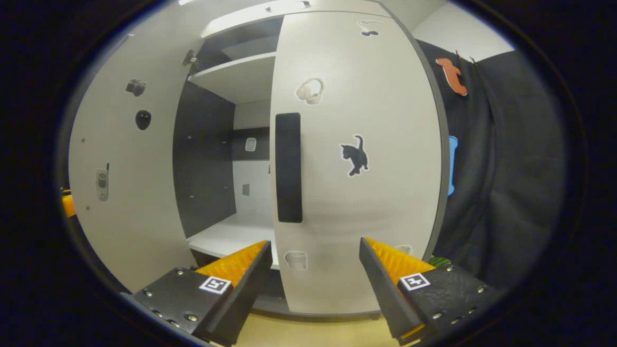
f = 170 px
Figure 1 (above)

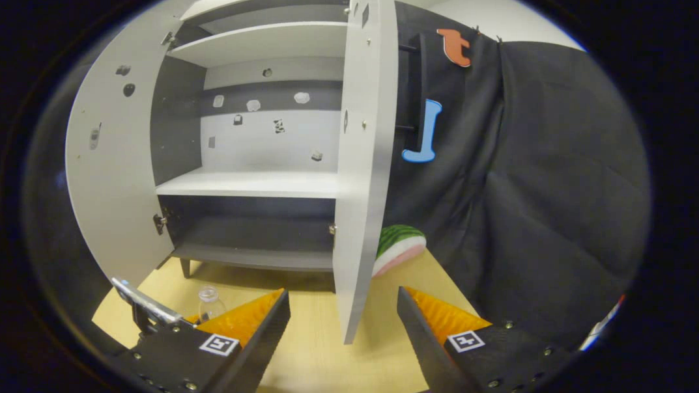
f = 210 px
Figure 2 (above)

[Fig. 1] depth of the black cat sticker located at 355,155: 210 mm
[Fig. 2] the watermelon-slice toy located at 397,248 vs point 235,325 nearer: point 235,325
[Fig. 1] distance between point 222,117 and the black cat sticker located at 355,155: 455 mm
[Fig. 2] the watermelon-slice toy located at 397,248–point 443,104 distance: 660 mm
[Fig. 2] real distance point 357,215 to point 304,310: 445 mm
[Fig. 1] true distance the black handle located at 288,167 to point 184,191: 303 mm
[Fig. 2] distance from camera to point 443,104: 711 mm
